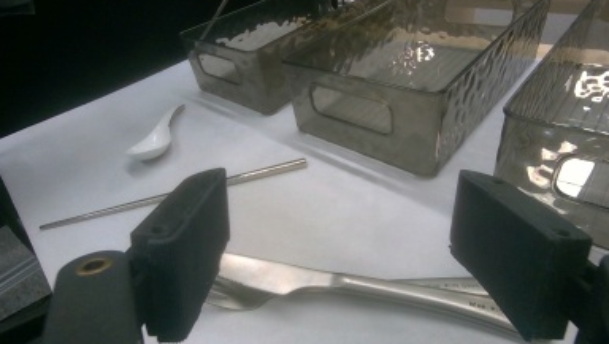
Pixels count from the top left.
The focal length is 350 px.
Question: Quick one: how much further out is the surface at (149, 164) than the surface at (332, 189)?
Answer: around 7.4 centimetres

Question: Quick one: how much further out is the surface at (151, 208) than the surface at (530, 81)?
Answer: around 8.6 centimetres

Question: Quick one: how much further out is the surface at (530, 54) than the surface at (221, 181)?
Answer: around 27.3 centimetres

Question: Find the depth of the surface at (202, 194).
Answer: around 8.2 centimetres

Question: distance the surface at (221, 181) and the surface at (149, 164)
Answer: around 29.9 centimetres

